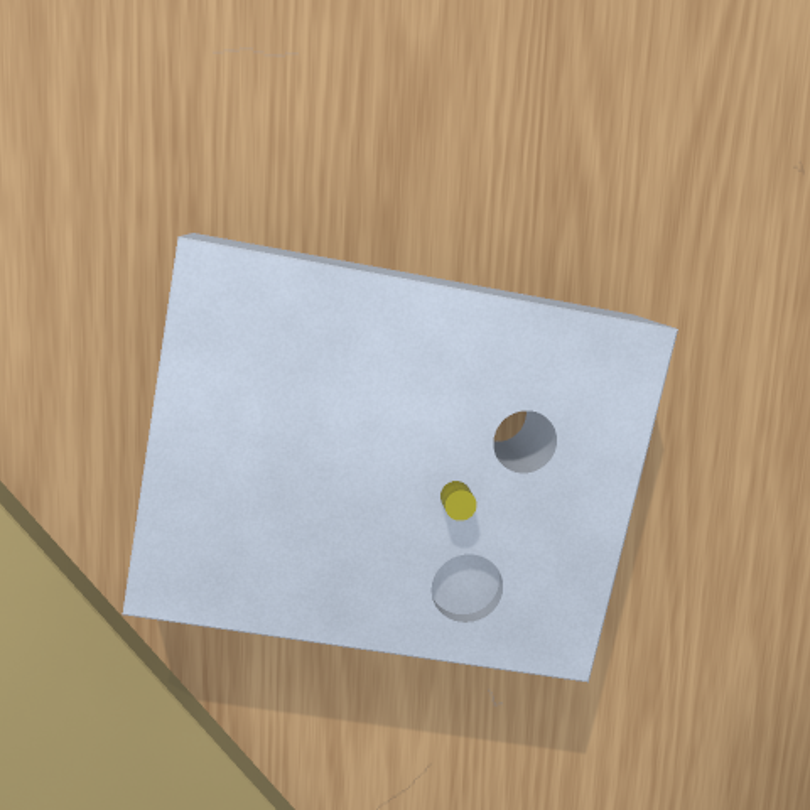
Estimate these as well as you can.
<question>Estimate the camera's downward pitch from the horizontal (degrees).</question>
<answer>76</answer>
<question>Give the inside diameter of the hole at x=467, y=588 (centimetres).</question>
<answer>2</answer>
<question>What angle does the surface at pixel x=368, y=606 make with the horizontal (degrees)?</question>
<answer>0</answer>
